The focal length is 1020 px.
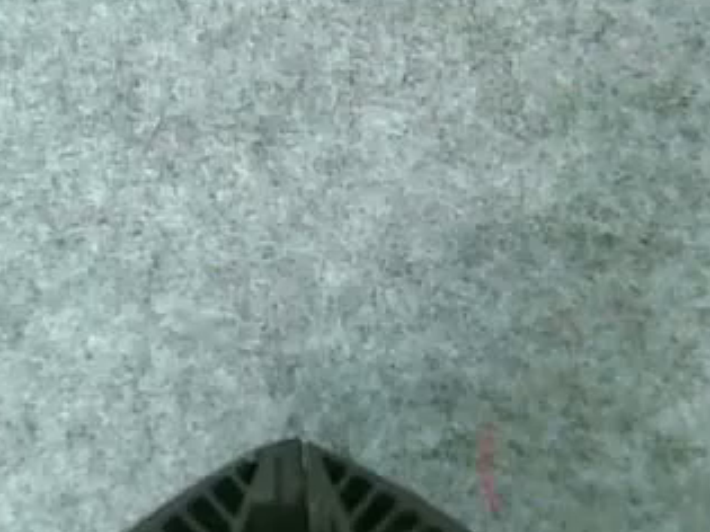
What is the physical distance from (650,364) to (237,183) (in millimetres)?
72

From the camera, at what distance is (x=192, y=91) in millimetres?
173

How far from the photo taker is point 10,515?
0.152 meters

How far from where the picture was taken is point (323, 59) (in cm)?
17.5

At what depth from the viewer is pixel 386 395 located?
15.7 centimetres

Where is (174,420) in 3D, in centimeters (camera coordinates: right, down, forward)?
(-2.8, 2.4, 15.6)

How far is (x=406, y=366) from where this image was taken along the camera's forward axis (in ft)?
0.521

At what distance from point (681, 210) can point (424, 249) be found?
4.2 centimetres

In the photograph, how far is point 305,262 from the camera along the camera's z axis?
16.4cm

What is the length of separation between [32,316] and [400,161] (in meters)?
0.064

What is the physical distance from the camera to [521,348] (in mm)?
159

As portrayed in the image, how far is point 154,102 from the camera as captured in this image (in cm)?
17.3

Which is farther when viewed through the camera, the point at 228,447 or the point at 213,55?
the point at 213,55

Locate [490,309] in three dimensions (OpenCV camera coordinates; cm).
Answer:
(2.2, 0.7, 16.1)

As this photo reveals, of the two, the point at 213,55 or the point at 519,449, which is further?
the point at 213,55

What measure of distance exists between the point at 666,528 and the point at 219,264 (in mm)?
80

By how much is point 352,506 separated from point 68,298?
0.066 metres

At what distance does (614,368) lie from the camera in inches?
6.23

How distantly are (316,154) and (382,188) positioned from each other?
1.2 cm

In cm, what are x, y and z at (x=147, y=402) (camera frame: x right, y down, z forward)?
(-3.2, 2.1, 15.7)
